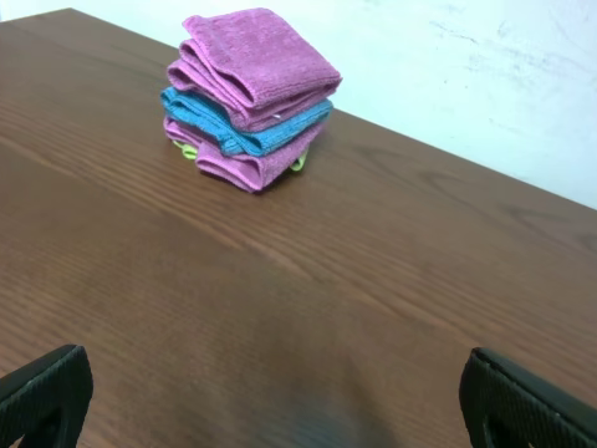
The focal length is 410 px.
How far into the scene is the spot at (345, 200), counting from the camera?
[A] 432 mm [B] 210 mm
[A] 432 mm
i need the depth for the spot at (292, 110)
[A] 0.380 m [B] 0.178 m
[A] 0.380 m
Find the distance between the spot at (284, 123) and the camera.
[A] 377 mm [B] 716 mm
[A] 377 mm
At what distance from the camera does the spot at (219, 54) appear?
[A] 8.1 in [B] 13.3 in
[B] 13.3 in
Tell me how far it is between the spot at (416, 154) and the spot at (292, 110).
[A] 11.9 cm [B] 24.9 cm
[B] 24.9 cm
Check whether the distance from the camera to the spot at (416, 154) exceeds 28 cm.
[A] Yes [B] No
[A] Yes
